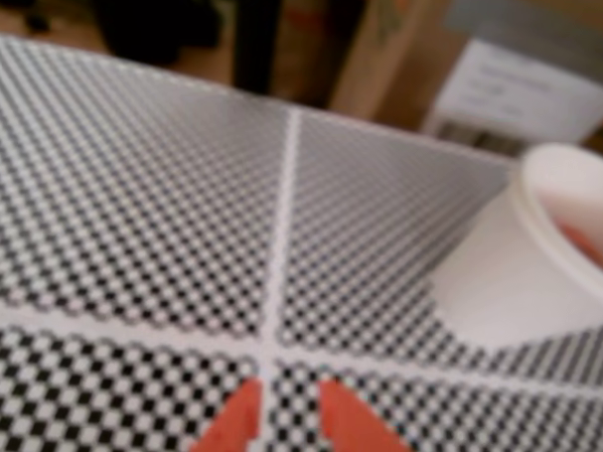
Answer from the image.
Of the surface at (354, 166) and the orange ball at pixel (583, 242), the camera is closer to the orange ball at pixel (583, 242).
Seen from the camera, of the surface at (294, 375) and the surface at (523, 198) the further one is the surface at (294, 375).
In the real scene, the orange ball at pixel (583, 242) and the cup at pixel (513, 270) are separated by 6.9 centimeters, point to point.
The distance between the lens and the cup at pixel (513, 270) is 15.4 centimeters.
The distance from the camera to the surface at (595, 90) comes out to 39.5 centimeters.
